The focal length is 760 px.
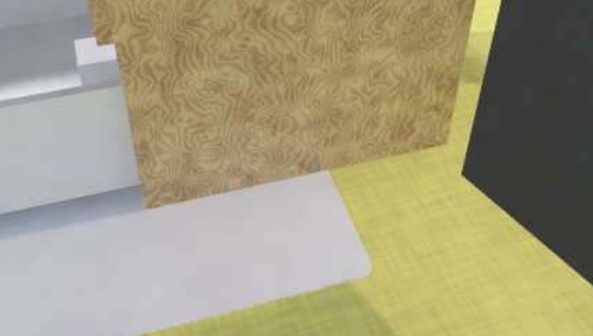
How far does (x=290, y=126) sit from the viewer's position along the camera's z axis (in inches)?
23.81

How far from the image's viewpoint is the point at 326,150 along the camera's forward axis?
638 mm

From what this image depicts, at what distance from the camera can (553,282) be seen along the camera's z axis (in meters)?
0.58

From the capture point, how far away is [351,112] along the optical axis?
2.016 ft
